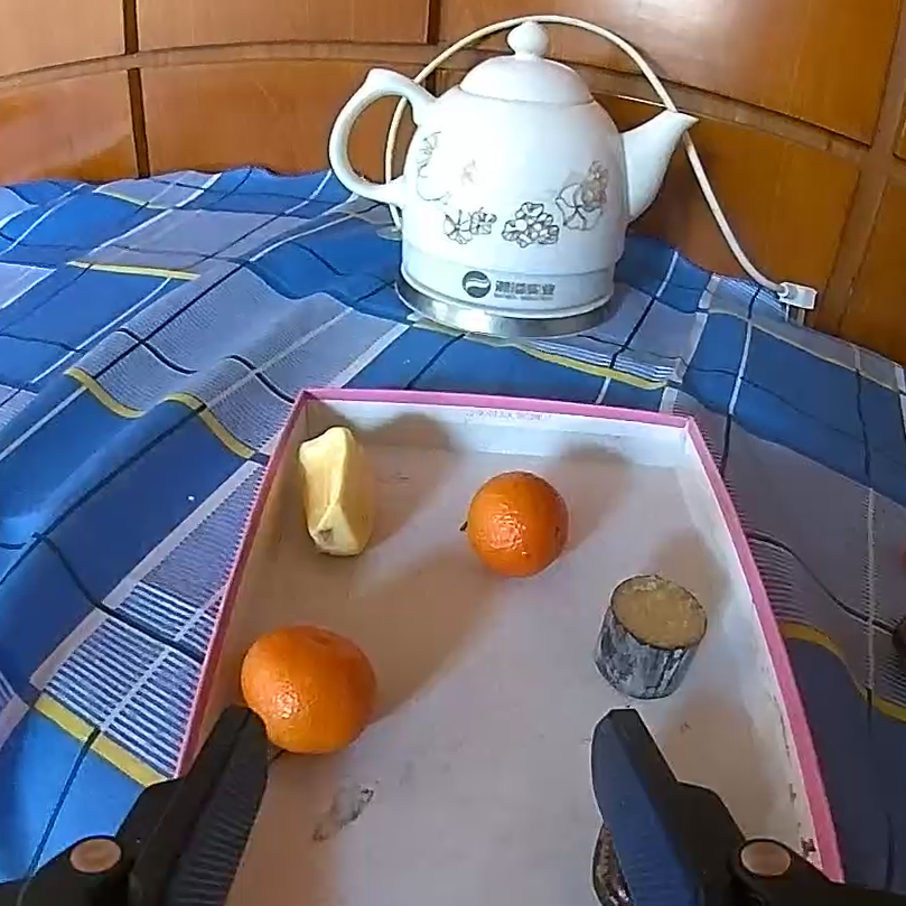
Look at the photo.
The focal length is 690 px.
Query: Which side edge of the image does the yellow fruit wedge at (335, 473) manage to be nearer to than the white floral kettle at (516, 195), right or left? Format: JSON
Result: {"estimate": "left"}
Query: If I poke the right side of the yellow fruit wedge at (335, 473), as seen in the image, does it move closer to the white floral kettle at (516, 195)? Format: JSON
Result: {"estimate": "no"}
Query: In OpenGL-style texture coordinates with v = 0 at the bottom of the image, which has the greater v, the white floral kettle at (516, 195) or the yellow fruit wedge at (335, 473)? Format: JSON
Result: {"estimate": "the white floral kettle"}
